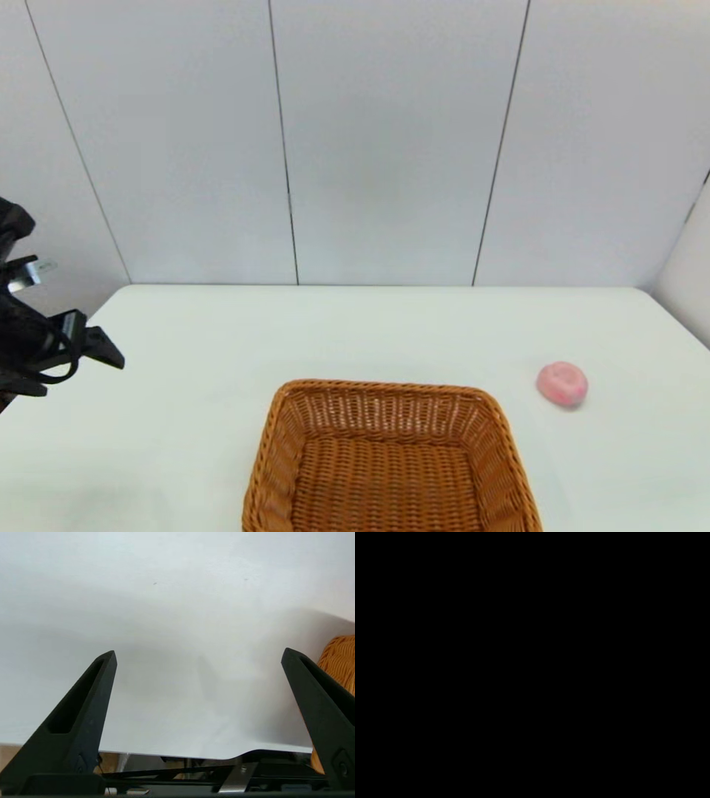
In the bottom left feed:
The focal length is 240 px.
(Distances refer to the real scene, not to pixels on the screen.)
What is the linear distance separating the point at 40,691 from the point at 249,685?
26.4cm

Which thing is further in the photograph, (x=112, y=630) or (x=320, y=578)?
(x=320, y=578)

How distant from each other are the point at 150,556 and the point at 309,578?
0.659ft

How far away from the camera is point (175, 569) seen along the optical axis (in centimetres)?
26.1

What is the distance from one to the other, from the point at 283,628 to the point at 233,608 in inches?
3.12

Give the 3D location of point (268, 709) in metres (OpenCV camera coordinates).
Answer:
(0.137, 0.067, 0.351)

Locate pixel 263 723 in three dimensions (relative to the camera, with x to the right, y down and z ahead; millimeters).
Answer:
(131, 88, 357)

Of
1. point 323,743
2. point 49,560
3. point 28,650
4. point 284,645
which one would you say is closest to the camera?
point 323,743

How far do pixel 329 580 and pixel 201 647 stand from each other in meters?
0.190

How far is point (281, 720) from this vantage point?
0.363m

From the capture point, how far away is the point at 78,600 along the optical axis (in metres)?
0.253

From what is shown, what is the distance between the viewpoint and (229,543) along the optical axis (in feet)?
0.864

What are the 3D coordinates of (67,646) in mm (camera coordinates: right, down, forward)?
(-121, -21, 266)

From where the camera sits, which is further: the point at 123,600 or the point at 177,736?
the point at 177,736

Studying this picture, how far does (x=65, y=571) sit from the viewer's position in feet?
0.792

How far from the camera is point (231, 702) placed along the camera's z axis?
333 mm

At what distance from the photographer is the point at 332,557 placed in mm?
293

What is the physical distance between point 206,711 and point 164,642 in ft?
0.382

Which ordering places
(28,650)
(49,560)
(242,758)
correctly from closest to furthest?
(49,560)
(28,650)
(242,758)

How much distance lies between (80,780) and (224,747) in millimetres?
325

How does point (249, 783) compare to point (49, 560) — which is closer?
point (49, 560)

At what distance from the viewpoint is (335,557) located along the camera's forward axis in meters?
0.294

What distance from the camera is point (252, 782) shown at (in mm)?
416
